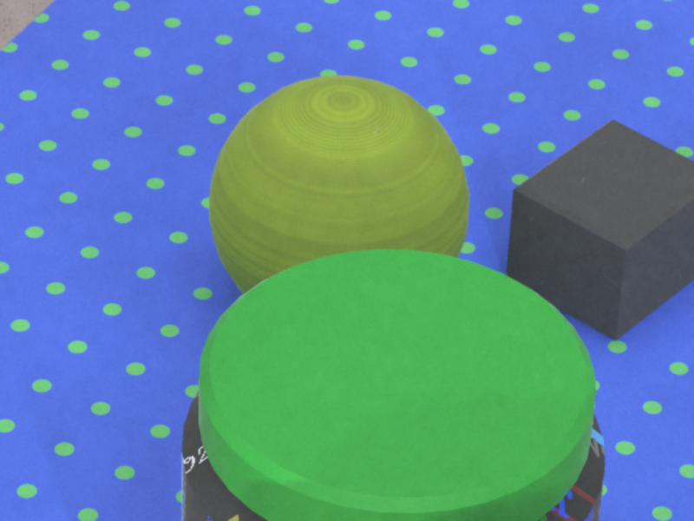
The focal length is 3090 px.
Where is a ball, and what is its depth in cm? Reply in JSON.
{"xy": [335, 179], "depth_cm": 75.8}
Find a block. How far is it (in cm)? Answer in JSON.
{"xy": [605, 229], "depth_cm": 78.7}
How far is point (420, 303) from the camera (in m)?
0.604
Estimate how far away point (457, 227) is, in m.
0.777
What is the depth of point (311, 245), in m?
0.760
